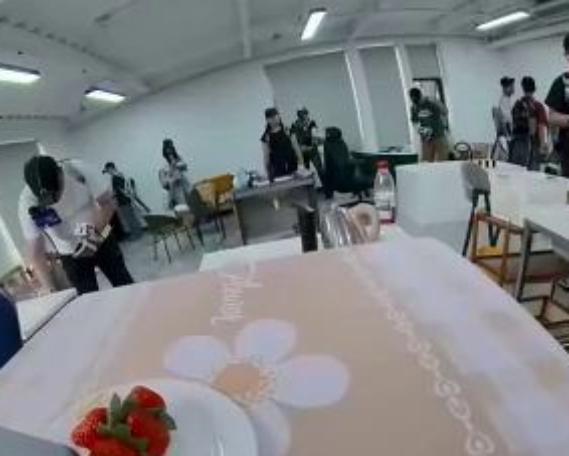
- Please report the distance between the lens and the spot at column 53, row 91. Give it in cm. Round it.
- 355 cm
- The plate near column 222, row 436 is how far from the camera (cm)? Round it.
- 17 cm
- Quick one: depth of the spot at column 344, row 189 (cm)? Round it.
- 431 cm
